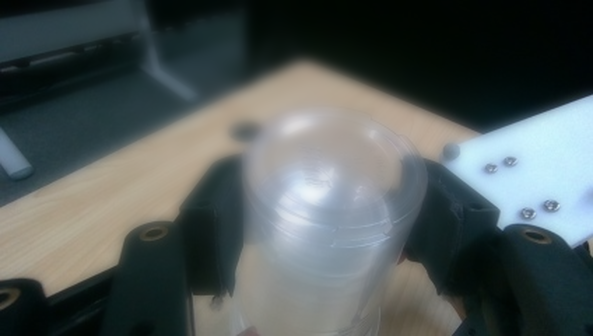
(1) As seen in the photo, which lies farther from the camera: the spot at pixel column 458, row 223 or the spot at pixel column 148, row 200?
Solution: The spot at pixel column 148, row 200
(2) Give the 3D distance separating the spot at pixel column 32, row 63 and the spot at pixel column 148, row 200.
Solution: Approximately 187.0 cm
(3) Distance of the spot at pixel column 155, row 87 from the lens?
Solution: Approximately 158.7 cm
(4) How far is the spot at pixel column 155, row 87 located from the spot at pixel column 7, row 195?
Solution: Approximately 80.0 cm
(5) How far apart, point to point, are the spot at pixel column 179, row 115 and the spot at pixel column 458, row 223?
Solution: Approximately 149.8 cm
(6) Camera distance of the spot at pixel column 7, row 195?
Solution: Approximately 102.6 cm
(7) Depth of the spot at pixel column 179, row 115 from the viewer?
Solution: Approximately 142.4 cm
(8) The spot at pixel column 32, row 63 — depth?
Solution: Approximately 159.7 cm
